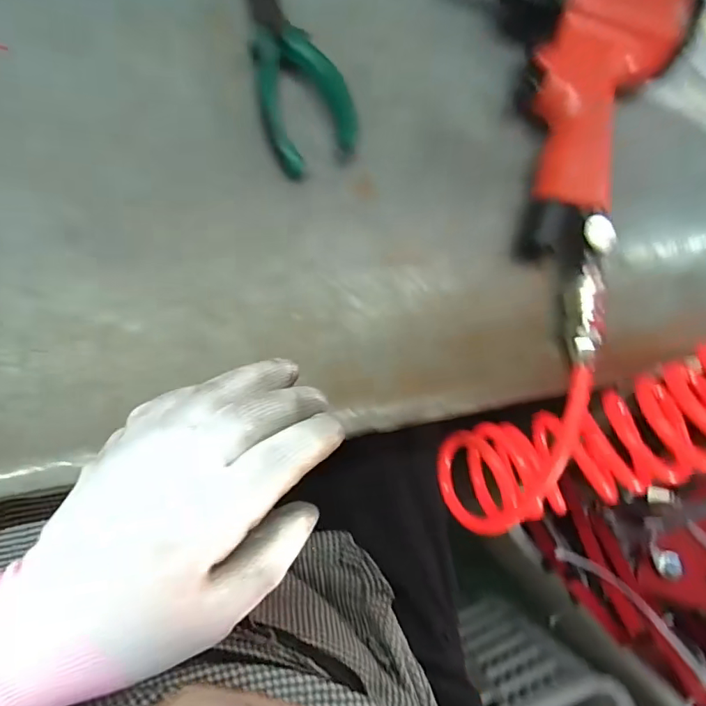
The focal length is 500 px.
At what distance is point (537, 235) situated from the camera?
12.31 inches

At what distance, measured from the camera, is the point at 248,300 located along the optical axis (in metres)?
0.301

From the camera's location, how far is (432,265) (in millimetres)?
317

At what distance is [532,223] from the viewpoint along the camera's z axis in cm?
31.6

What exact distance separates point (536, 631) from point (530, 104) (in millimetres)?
874

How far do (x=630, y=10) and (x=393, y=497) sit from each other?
1.137ft

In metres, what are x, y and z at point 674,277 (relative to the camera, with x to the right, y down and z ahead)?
(0.206, -0.049, 0.350)

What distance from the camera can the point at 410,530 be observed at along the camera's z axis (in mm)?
399

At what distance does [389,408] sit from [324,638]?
0.180 m

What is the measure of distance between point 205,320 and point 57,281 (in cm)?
9.1

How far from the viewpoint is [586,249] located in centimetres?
31.0

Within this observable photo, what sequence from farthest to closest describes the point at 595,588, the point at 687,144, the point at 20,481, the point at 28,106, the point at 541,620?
the point at 541,620, the point at 595,588, the point at 687,144, the point at 28,106, the point at 20,481

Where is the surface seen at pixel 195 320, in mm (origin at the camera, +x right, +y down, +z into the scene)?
(-96, -19, 294)

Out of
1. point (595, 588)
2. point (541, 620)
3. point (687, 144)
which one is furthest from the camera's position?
point (541, 620)

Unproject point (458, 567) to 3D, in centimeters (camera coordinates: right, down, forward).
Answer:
(20.2, 42.5, 101.3)

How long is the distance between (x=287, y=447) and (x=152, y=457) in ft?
0.179

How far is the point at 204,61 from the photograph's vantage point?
1.012 feet

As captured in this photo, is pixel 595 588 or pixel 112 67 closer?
pixel 112 67

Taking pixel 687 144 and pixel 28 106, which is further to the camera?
pixel 687 144

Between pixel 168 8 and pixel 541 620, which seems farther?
pixel 541 620

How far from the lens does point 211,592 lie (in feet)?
0.608

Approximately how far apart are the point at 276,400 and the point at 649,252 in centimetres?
27.8

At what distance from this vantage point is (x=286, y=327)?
30.0cm
